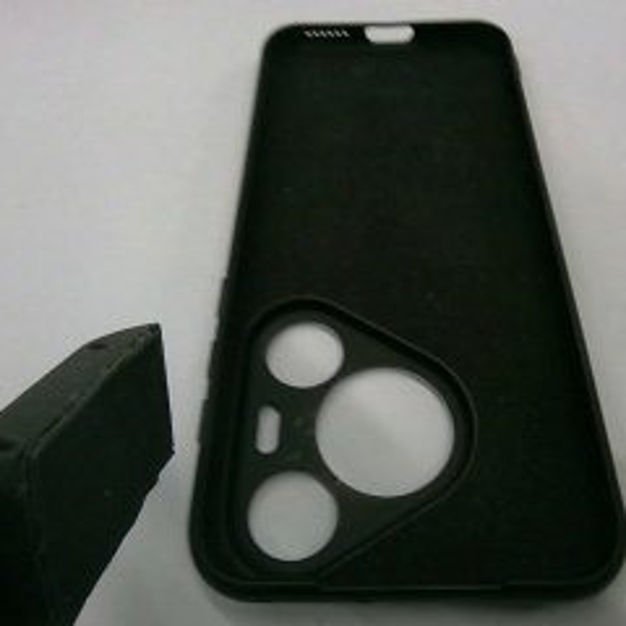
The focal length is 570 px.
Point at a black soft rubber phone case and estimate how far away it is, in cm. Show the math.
Position in the image: (397, 249)
Opposite edges: (219, 313), (572, 309)
Apparent size = sqrt((572 - 219)**2 + (313 - 309)**2) = 353 px
Physical size ~ 8.2 cm
Distance from the camera = focal length * physical size / apparent size = 570 * 8.2 / 353 = 13.2 cm
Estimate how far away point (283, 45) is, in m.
0.187
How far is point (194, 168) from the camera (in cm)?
16.1
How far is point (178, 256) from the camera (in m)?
0.146
